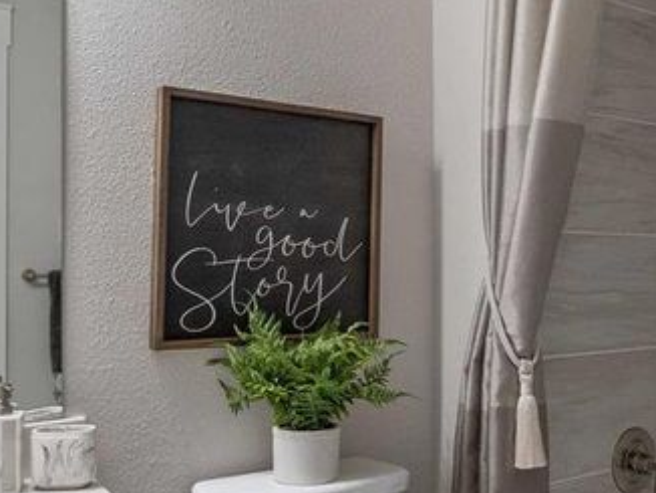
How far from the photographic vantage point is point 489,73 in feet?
5.57

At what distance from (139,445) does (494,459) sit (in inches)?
28.7

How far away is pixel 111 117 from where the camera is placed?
164 cm

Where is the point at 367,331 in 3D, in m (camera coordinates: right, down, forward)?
(0.10, 0.20, 1.88)

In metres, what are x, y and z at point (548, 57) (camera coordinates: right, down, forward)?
(0.45, -0.39, 1.59)

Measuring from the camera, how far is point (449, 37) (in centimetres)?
195

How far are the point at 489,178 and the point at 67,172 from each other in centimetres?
85

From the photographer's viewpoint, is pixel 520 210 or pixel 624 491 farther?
pixel 624 491

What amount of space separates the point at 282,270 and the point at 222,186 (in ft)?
0.75

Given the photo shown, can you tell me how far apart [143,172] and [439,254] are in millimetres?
737

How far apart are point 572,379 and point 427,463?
42cm

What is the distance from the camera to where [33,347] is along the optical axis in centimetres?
155

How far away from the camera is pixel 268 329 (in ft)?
5.41

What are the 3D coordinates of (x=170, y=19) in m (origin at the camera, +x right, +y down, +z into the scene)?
(-0.32, -0.47, 1.69)

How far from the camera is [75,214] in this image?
1603mm

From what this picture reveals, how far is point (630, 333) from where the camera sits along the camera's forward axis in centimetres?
204

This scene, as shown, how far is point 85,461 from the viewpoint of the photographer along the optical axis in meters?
1.48

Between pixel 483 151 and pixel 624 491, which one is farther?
pixel 624 491

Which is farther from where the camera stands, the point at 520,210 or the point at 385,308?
the point at 385,308

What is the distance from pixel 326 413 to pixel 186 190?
1.78 ft

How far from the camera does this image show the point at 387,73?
6.36ft
